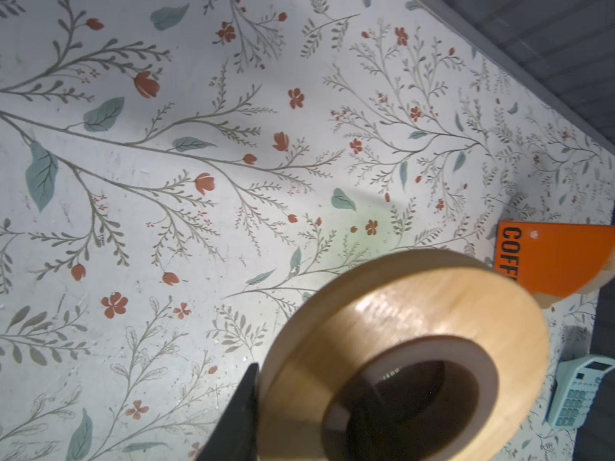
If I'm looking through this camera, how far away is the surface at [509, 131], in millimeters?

roughly 375 mm

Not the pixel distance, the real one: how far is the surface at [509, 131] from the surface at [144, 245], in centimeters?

roughly 47.2 cm

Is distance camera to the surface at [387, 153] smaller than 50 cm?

yes

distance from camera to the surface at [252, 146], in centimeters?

roughly 22.1 cm

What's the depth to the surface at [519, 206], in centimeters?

roughly 39.9 cm

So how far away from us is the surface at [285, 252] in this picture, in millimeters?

roughly 241 mm

